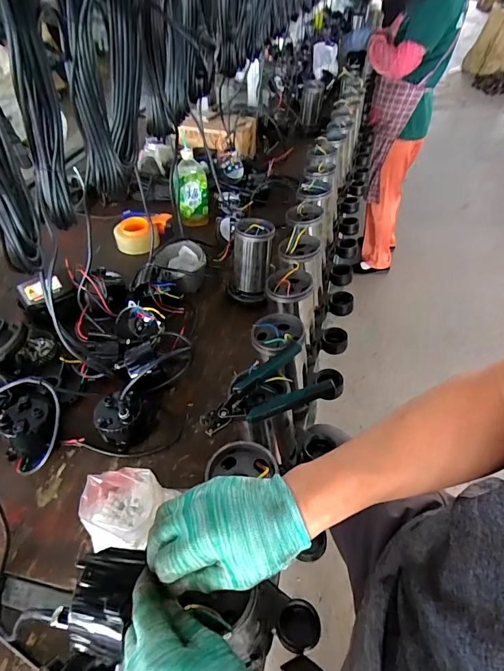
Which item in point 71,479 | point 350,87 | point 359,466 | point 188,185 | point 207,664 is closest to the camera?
point 207,664

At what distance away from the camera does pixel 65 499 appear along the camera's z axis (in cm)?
64.0

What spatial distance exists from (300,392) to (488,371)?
22.6 centimetres

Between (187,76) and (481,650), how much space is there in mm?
1045

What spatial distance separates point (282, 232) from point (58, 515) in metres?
0.910

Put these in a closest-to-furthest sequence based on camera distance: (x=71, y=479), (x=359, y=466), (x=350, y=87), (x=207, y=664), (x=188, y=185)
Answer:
1. (x=207, y=664)
2. (x=359, y=466)
3. (x=71, y=479)
4. (x=188, y=185)
5. (x=350, y=87)

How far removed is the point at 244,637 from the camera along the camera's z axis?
18.29 inches

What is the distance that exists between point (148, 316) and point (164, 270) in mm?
140

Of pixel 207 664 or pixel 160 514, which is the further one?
pixel 160 514

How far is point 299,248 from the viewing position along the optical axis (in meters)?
0.844

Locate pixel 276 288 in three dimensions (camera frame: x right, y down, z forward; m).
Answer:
(0.046, -0.084, 0.760)

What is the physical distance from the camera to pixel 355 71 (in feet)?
5.832

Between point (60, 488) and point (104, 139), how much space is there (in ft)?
1.937

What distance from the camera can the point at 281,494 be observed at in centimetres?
33.9

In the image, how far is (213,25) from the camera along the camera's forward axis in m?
0.969

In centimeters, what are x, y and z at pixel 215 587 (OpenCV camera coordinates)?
(-3.1, 21.5, 32.5)

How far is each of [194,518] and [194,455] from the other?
0.380 metres

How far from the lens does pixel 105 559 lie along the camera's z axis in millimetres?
376

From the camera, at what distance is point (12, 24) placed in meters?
0.493

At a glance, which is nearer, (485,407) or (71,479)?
(485,407)

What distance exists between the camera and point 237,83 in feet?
6.681

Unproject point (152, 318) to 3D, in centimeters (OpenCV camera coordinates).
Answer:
(-20.7, -3.1, 83.5)

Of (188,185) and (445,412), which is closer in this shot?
(445,412)
